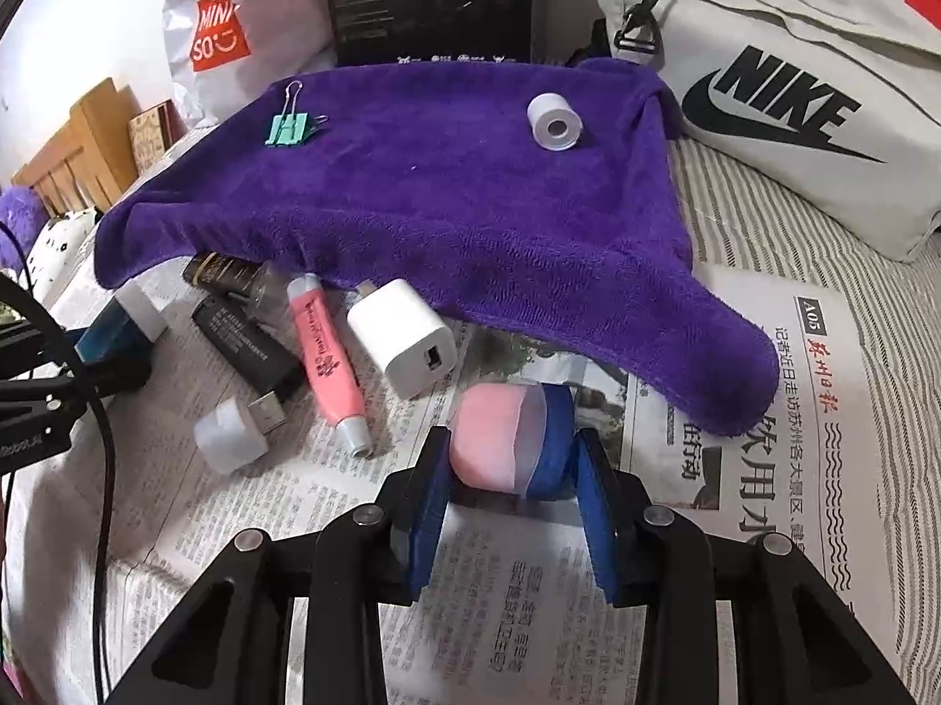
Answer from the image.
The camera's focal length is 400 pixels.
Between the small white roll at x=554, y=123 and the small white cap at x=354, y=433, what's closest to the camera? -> the small white cap
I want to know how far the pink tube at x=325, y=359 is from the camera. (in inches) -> 5.3 inches
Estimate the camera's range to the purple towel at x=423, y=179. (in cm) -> 20.8 centimeters
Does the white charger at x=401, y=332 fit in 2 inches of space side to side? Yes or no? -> yes
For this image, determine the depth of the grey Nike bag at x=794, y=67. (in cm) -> 15.8 centimeters
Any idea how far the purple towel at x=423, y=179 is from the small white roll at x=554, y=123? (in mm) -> 85 millimeters
